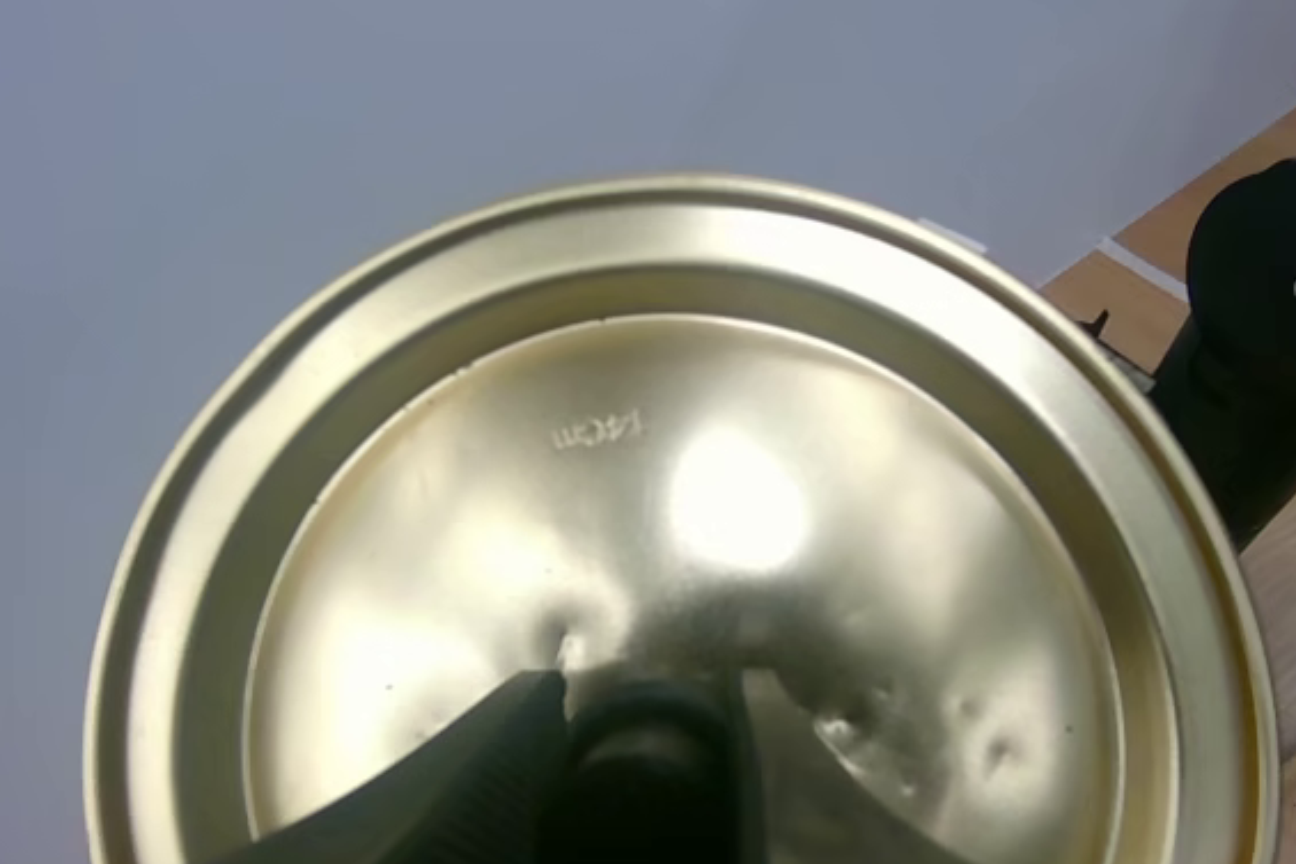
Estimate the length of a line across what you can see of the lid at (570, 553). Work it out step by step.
True span ≈ 15.7 cm
Opposite edges: (149, 500), (1257, 641)
Span in pixels = √((1257 - 149)² + (641 - 500)²) = 1117 px
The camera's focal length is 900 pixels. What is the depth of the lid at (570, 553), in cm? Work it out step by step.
Distance from the camera = focal length · true span / span in pixels = 900 · 15.7 / 1117 = 12.6 cm
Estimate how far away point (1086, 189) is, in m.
0.564
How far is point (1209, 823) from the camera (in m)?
0.123
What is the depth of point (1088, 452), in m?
0.126
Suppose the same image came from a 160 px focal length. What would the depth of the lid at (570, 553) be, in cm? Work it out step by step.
Distance from the camera = focal length · true span / span in pixels = 160 · 15.7 / 1117 = 2.2 cm
